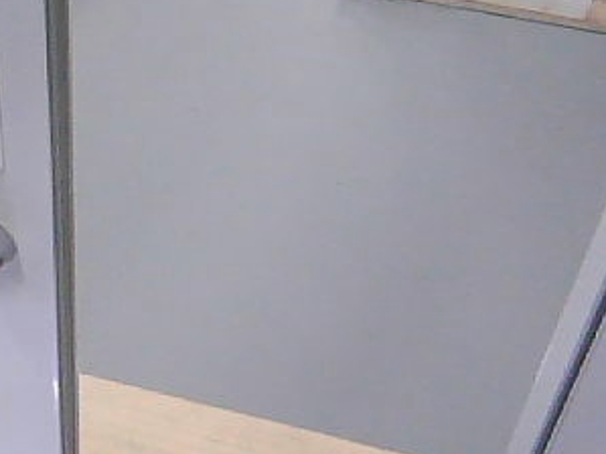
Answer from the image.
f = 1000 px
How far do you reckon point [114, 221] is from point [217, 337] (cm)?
About 35 cm.
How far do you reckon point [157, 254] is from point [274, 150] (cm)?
About 42 cm.
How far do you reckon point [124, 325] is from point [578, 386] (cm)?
About 116 cm.
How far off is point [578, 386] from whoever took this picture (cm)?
About 52 cm.
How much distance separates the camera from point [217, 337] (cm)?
About 160 cm.
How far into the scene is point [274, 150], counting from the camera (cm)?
About 206 cm.
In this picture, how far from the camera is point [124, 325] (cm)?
About 160 cm.
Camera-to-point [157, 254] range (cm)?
About 175 cm.
